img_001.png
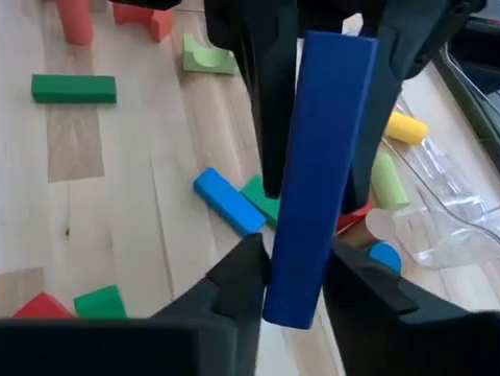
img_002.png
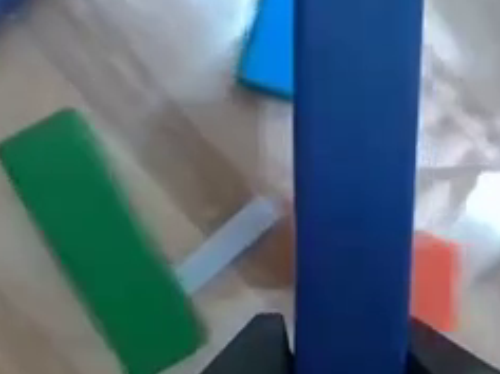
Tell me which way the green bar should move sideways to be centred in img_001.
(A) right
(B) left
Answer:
A
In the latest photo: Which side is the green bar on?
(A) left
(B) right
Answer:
A
